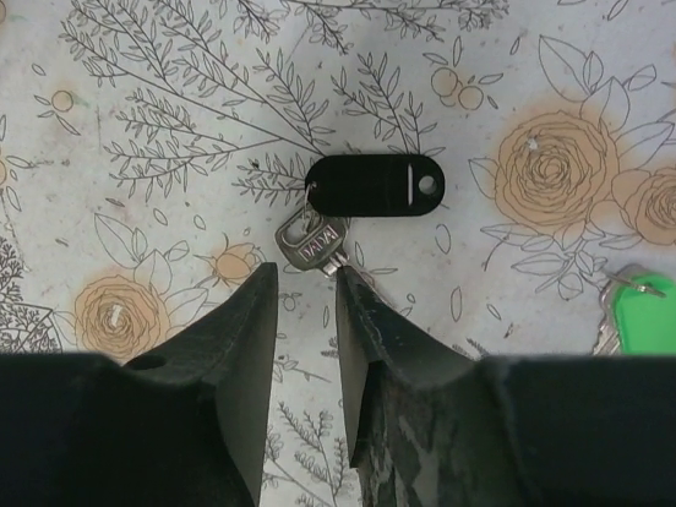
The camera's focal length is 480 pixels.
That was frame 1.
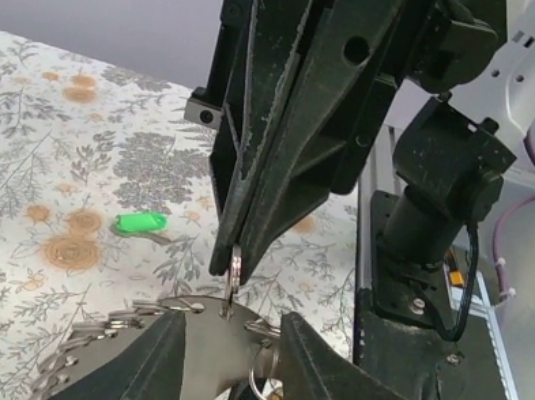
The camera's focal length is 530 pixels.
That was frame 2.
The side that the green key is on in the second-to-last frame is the right.
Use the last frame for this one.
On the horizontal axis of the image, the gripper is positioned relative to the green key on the right.
